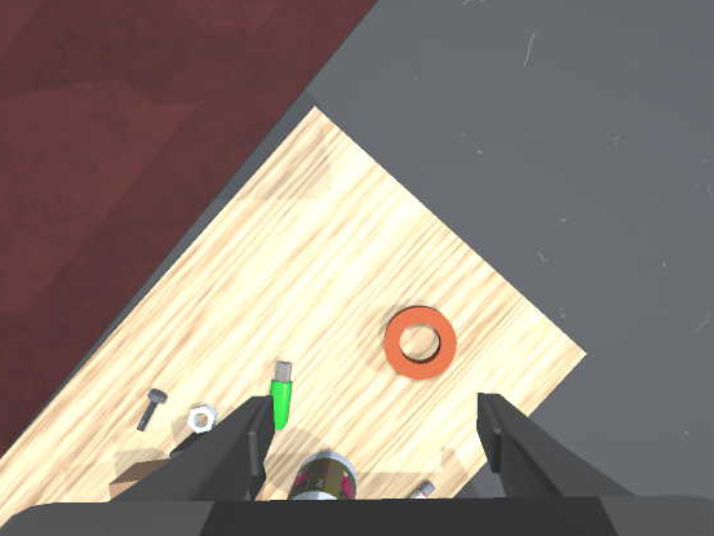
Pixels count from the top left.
Operator: Quick check: how far is the nut @ (196, 422) from the bolt @ (151, 407), in centimetres? No need to be exact. Answer in JSON.
Robot: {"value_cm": 4}
Operator: Report the depth value at the plug @ (282, 393). (in centimetres) No need to be exact. Answer in JSON.
Robot: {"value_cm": 44}
Operator: Say how far the spot at pixel (465, 208) is from the plug @ (282, 393). (in centimetres) No need to be exact. Answer in JSON.
Robot: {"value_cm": 21}
Operator: What's the depth to the nut @ (196, 422), in centimetres? No need to be exact. Answer in JSON.
Robot: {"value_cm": 45}
Operator: Quick one: depth of the bolt @ (151, 407), in centimetres? No need to be exact. Answer in JSON.
Robot: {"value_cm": 45}
Operator: Where along the depth axis is the spot at pixel (131, 109), counting from the camera, in centimetres? No need to be exact. Answer in JSON.
Robot: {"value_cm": 129}
